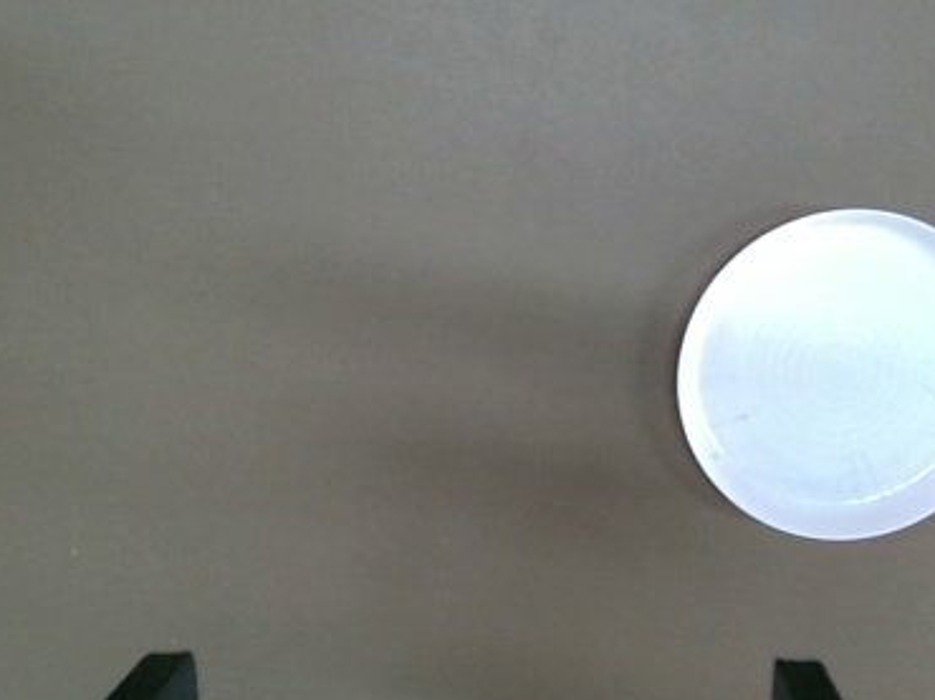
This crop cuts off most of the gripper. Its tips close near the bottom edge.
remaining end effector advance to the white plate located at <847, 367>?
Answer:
I'd say 0.381 m.
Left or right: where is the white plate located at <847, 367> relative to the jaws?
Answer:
Pretty sure it's right.
